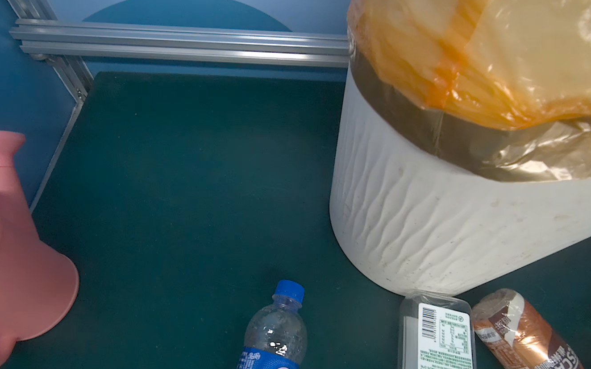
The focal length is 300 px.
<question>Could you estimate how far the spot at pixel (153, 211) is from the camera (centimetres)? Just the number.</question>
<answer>38.2</answer>
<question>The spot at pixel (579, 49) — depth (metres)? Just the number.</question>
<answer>0.108</answer>
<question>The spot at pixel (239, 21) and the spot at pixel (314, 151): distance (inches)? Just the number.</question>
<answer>8.1</answer>
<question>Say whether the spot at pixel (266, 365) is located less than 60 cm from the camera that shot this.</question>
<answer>yes</answer>
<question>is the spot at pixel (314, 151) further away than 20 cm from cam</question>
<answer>yes</answer>
